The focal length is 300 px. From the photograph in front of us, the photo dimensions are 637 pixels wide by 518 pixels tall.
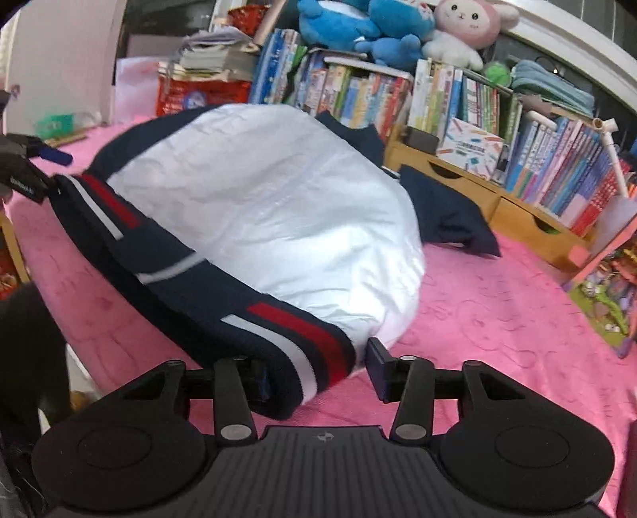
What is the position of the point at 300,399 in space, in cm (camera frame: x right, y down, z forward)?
(-1.0, 5.1, 11.9)

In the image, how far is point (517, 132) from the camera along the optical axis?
461 millimetres

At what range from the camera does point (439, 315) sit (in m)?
0.262

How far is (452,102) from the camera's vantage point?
1.673 feet

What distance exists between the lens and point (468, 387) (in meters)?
0.074

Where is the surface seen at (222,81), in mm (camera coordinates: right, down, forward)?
(-224, -429, 530)

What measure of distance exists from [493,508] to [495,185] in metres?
0.595

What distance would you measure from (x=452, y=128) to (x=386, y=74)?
17.9cm

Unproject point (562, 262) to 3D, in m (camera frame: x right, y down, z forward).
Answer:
(0.478, -0.029, 0.465)

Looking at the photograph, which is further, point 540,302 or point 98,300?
point 540,302

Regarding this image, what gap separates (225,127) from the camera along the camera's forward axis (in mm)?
312

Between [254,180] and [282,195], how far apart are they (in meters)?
0.040

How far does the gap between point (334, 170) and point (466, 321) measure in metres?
0.191

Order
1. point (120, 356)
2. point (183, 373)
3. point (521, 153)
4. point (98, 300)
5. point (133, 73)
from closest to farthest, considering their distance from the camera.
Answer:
1. point (183, 373)
2. point (120, 356)
3. point (98, 300)
4. point (521, 153)
5. point (133, 73)

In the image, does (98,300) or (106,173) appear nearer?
(98,300)

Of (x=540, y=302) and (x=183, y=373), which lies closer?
(x=183, y=373)

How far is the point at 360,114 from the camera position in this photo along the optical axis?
584 millimetres

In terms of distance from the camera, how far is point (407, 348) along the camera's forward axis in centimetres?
21.7

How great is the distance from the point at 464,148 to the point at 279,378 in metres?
0.555

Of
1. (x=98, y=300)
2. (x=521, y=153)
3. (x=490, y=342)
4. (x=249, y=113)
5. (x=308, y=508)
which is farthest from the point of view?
(x=521, y=153)

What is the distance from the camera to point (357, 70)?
1.771ft

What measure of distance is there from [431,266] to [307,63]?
21.21 inches

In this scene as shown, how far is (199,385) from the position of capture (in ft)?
0.282
